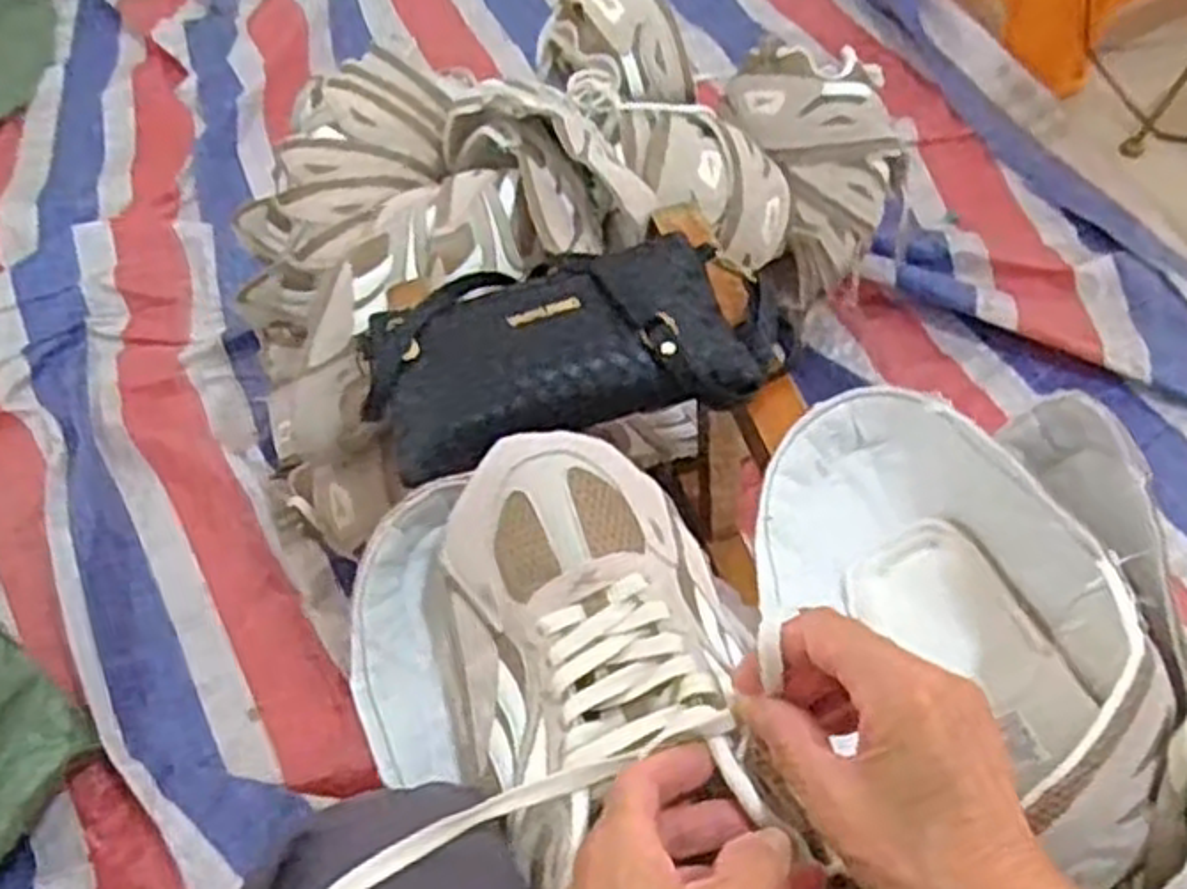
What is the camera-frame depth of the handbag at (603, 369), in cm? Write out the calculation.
Edges: (364, 406), (777, 303)
True span across the view ~ 25.3 cm
Span in pixels = sqrt((777 - 364)**2 + (406 - 303)**2) = 426 px
Focal length ~ 1100 px
Depth = focal length * true span / span in pixels = 1100 * 25.3 / 426 = 65.3 cm
